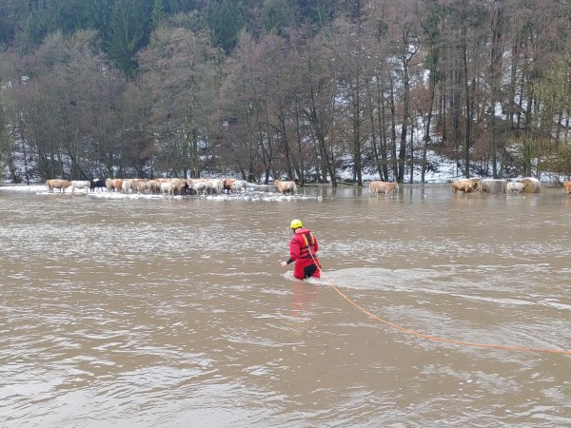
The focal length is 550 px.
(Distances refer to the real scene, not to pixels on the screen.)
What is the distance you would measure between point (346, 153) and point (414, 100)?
832 cm

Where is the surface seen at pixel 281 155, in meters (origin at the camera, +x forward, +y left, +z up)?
(55.68, 0.40, 5.92)

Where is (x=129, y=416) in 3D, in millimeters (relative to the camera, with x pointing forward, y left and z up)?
(4569, 1268, -1654)

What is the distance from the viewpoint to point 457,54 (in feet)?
149

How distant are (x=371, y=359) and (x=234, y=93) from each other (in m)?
45.4

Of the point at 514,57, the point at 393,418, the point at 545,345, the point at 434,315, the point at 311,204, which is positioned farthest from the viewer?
the point at 514,57

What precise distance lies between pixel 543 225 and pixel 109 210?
58.8 ft

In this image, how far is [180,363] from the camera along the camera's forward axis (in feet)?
18.7

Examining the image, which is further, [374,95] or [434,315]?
[374,95]

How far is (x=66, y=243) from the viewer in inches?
567

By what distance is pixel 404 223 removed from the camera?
18206mm

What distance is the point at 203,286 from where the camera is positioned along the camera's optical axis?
914 centimetres

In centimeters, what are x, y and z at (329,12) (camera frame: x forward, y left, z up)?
(6885, -559, 2533)

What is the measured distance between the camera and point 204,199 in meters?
32.7

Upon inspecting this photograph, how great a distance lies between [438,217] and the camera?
1984 cm

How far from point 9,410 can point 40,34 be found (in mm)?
88695

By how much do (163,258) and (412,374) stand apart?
25.2 ft

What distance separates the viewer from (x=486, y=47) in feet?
145

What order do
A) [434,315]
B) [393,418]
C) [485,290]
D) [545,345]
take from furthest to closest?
[485,290] → [434,315] → [545,345] → [393,418]

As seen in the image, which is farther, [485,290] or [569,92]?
[569,92]

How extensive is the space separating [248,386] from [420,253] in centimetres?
773

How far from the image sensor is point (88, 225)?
18.5 m

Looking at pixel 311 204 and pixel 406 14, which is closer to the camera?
pixel 311 204
